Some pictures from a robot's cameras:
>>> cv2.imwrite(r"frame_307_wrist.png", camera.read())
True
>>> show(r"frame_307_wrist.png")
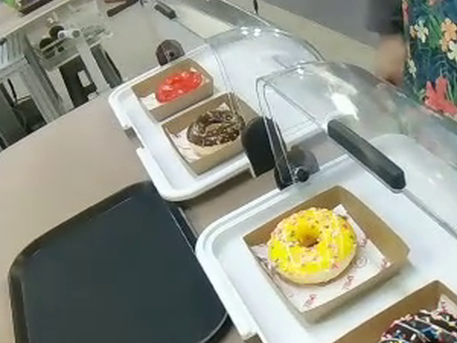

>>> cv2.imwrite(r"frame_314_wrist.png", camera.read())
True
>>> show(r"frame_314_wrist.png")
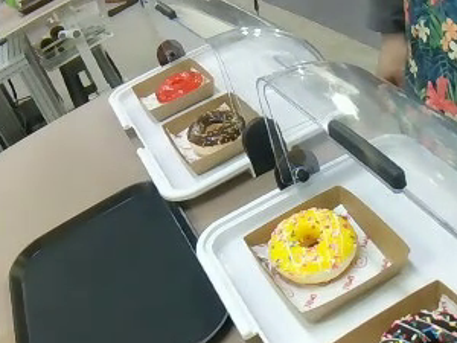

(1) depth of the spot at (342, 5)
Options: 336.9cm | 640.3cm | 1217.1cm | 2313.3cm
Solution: 336.9cm
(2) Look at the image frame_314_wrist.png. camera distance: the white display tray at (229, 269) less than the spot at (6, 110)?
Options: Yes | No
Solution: Yes
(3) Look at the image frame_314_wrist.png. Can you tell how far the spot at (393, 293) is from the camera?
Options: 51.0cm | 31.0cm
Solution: 51.0cm
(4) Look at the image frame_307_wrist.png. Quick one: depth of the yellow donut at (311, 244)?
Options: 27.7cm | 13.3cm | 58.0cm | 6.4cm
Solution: 58.0cm
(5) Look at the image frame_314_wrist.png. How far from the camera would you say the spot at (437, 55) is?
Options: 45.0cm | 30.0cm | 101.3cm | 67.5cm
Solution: 67.5cm
